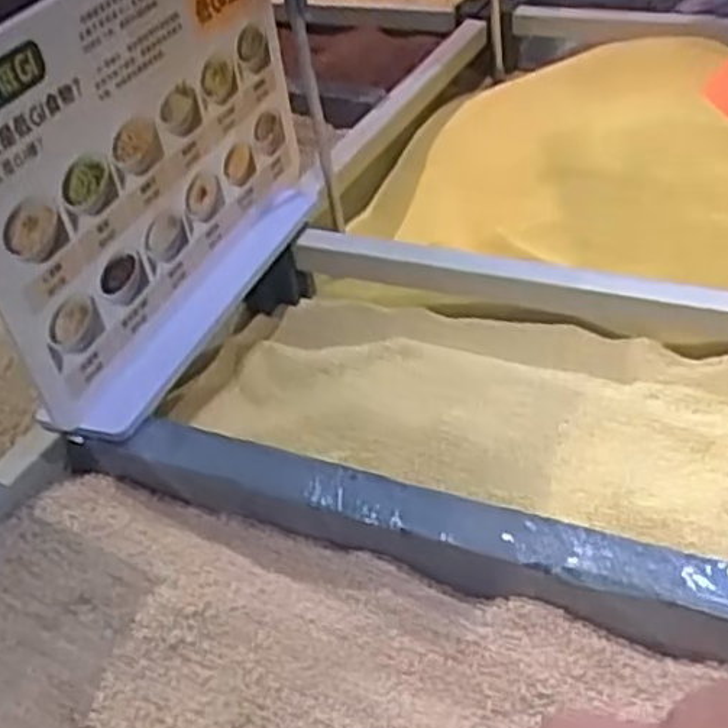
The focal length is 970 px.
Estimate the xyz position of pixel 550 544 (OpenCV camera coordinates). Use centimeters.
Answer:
(12.8, 12.4, 65.2)

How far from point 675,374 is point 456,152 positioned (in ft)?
1.476

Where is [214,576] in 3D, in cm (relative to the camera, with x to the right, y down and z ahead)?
(-10.6, 15.3, 70.1)

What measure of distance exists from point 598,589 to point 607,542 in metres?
0.035

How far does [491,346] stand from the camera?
3.122 ft

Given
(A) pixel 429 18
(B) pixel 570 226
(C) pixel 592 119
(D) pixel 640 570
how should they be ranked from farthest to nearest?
(A) pixel 429 18, (C) pixel 592 119, (B) pixel 570 226, (D) pixel 640 570

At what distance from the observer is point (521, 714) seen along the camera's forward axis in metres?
0.609

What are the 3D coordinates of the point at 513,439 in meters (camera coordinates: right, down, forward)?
(0.124, 0.063, 0.799)

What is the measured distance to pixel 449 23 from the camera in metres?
1.535

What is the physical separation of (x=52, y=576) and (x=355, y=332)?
1.391 ft

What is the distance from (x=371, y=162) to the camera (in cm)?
137.4

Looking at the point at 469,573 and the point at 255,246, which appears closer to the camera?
the point at 469,573

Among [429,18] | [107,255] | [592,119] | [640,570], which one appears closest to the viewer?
[640,570]

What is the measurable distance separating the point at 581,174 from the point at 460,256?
7.78 inches

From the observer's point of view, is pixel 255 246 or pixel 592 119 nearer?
pixel 255 246

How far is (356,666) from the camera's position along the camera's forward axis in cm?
64.6

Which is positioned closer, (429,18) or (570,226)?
(570,226)

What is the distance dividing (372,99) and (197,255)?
18.45 inches

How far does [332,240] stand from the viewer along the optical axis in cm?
101.5

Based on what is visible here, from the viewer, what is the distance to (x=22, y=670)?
26.64 inches

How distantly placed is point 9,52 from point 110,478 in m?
0.331

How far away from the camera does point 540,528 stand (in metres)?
0.664

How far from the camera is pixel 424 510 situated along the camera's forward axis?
714 millimetres
